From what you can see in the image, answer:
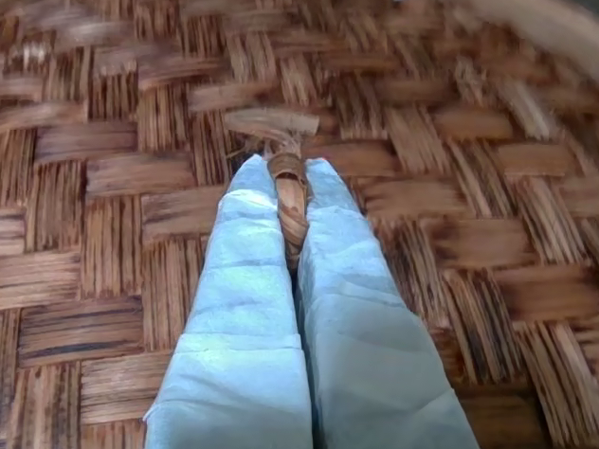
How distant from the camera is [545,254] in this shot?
141 mm

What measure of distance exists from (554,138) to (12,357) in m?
0.14

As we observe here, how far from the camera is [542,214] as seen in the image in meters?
0.15

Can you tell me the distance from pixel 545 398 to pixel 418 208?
4.6 cm

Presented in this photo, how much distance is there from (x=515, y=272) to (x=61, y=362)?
0.10m

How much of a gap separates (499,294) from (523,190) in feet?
0.10

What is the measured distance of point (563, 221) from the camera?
0.15 m

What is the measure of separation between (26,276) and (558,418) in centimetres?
11.0

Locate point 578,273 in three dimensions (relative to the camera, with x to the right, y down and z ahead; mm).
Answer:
(59, 10, 139)

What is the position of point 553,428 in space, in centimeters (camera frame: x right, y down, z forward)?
(4.7, 3.9, 12.3)

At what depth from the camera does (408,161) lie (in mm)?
151

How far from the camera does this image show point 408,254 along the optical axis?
0.14 metres

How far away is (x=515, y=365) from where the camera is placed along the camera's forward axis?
0.13m

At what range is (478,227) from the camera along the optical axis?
14.3cm

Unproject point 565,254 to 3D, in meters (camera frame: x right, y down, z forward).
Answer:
(0.058, 0.006, 0.142)

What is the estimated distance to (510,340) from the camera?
0.422ft

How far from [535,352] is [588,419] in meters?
0.01

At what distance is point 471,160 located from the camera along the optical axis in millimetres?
154
